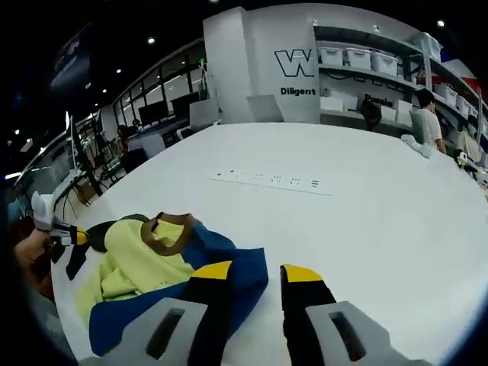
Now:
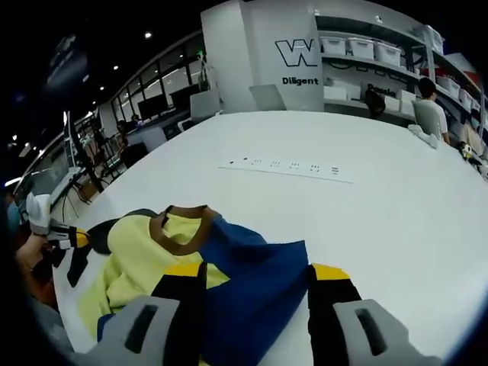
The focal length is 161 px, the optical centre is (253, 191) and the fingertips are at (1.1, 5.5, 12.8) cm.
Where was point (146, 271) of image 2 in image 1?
[137, 268]
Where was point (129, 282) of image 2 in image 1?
[121, 276]
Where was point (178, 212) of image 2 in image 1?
[166, 218]
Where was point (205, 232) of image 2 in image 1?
[186, 237]
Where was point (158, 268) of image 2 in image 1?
[147, 266]
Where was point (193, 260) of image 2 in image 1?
[176, 260]
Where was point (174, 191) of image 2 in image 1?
[166, 198]
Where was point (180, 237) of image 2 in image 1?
[166, 240]
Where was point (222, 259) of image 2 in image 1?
[198, 260]
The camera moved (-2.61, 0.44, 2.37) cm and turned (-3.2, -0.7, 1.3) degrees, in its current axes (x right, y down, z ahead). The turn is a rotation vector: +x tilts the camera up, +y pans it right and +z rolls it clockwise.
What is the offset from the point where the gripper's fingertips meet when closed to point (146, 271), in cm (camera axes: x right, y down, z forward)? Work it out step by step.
Match in image 1: (137, 268)
Lens distortion: too large to triangulate
Depth ≈ 14.3 cm
Right of the camera ≈ -12.6 cm
Down from the camera ≈ 9.6 cm
Offset = (right, down, depth) − fingertips = (-12.6, 9.6, 14.3) − (1.1, 5.5, 12.8) = (-13.7, 4.1, 1.5) cm
If I closed now, would that point be between the fingertips? no
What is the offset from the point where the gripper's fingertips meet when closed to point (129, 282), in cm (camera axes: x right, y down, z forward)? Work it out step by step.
Match in image 1: (121, 276)
Lens distortion: too large to triangulate
Depth ≈ 13.6 cm
Right of the camera ≈ -16.0 cm
Down from the camera ≈ 11.8 cm
Offset = (right, down, depth) − fingertips = (-16.0, 11.8, 13.6) − (1.1, 5.5, 12.8) = (-17.1, 6.3, 0.8) cm
If I closed now, would that point be between the fingertips? no
